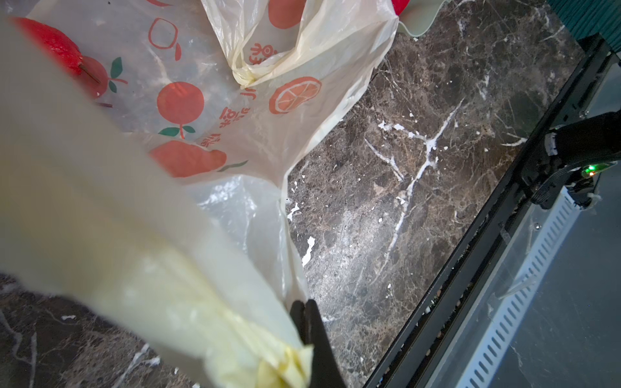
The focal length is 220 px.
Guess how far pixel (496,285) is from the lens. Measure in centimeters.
Around 28.4 centimeters.
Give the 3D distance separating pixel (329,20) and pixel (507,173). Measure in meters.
I get 0.329 meters.
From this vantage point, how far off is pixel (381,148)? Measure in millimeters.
Roughly 278 millimeters from the viewpoint.
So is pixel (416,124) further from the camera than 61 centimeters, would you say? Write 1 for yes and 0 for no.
0
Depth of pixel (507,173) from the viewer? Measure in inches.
Around 12.7 inches.
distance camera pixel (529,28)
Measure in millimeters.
The depth is 384 millimeters.
